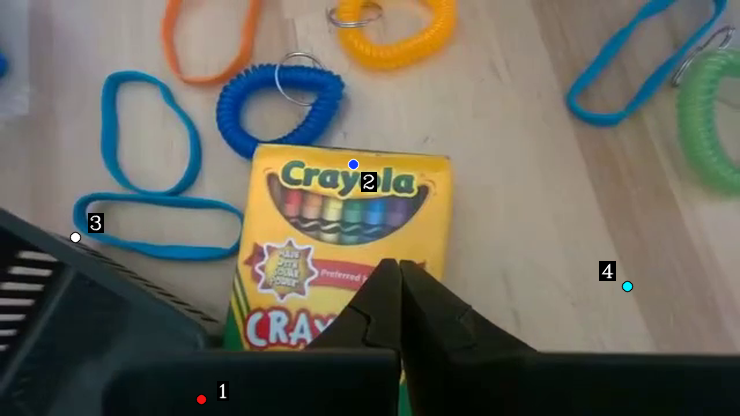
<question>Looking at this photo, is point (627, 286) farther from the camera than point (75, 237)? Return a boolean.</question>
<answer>False</answer>
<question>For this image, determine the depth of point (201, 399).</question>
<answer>Approximately 3.4 centimeters</answer>
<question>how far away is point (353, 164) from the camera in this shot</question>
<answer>Approximately 13.2 centimeters</answer>
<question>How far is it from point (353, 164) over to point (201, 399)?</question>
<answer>Approximately 10.4 centimeters</answer>
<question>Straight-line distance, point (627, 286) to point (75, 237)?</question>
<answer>Approximately 23.4 centimeters</answer>
